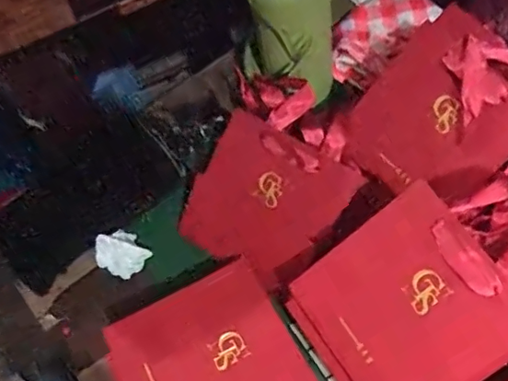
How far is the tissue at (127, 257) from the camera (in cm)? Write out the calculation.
Opposite edges: (94, 254), (153, 254)
True size ≈ 5.8 cm
Size in the image = 153 − 94 = 59 px
Focal length ≈ 530 px
Distance = focal length × true size / size in the image = 530 × 5.8 / 59 = 52.1 cm
